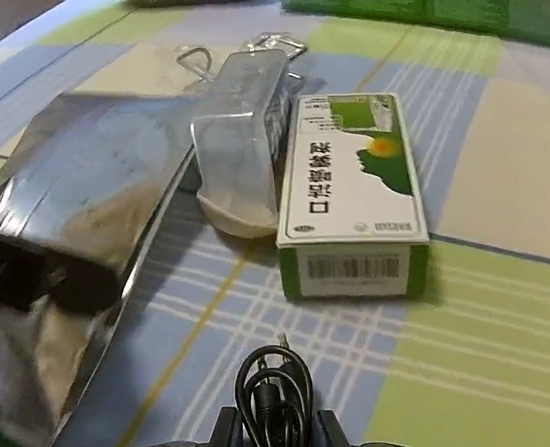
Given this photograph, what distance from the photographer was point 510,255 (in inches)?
8.68

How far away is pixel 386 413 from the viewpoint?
171 millimetres

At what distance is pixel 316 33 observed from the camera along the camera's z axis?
0.423 metres

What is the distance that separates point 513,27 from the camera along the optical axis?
1.257 feet

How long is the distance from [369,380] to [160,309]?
90 mm

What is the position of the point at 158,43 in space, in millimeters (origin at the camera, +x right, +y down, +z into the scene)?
(-99, -157, 445)

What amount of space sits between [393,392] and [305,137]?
0.121m

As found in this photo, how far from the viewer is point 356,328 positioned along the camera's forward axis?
201mm

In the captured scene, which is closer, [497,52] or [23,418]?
[23,418]

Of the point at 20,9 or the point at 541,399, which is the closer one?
the point at 541,399

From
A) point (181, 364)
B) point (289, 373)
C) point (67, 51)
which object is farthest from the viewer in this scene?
point (67, 51)

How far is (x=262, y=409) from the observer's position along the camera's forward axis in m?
0.143

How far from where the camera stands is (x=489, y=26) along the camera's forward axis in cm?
39.3

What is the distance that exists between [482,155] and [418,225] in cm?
10.8

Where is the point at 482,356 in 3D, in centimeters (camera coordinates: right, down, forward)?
(7.6, 4.7, 18.4)

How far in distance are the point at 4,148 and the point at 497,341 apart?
0.330 m

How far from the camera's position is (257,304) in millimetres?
215
